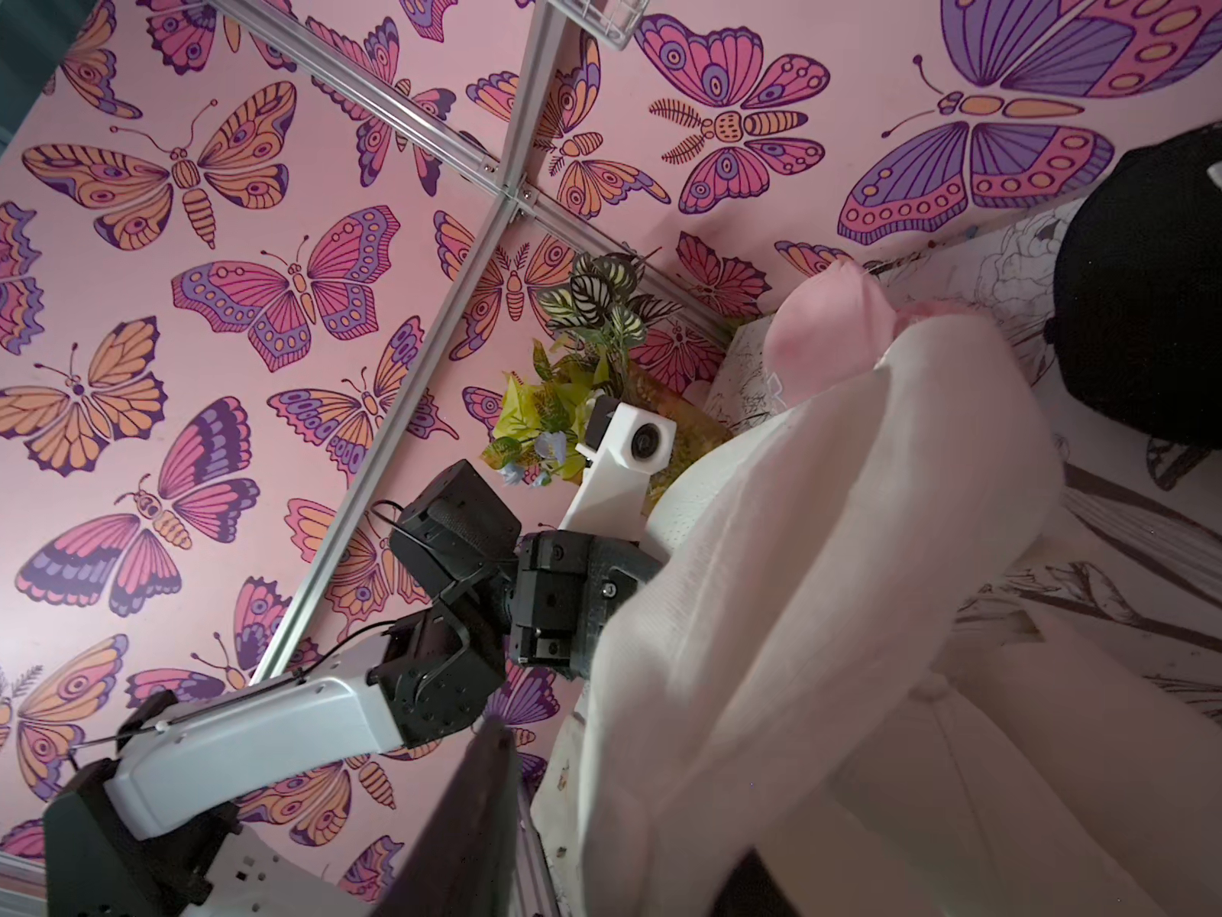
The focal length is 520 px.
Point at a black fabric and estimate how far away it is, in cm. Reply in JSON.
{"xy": [1183, 329], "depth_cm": 22.5}
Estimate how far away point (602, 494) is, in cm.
29.2
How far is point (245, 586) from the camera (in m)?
0.686
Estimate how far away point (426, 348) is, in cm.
71.8
